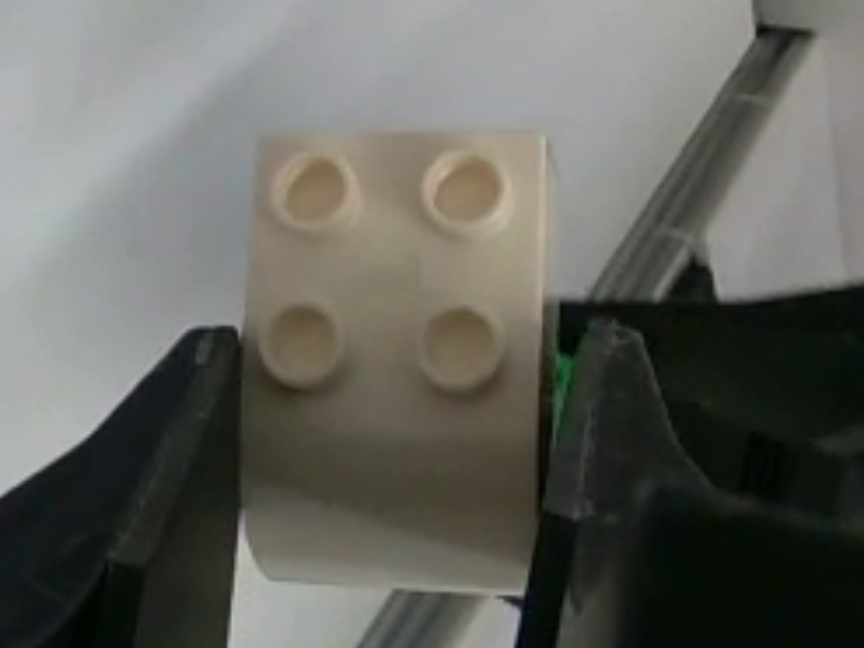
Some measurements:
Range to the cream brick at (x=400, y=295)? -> 5 inches from the camera.
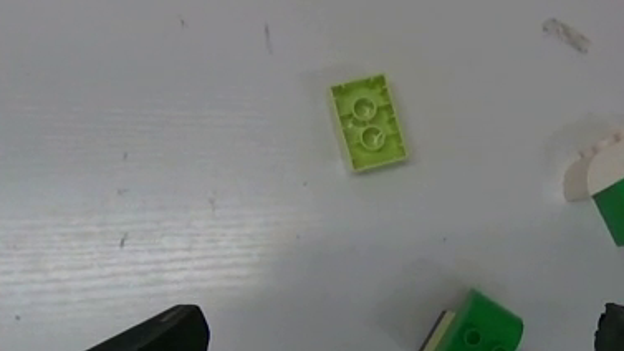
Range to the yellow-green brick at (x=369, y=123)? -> 14 inches from the camera.
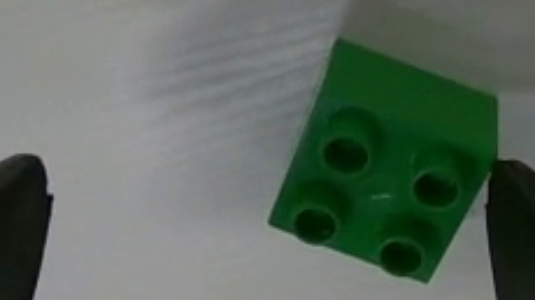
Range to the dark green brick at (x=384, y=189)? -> 6 inches from the camera.
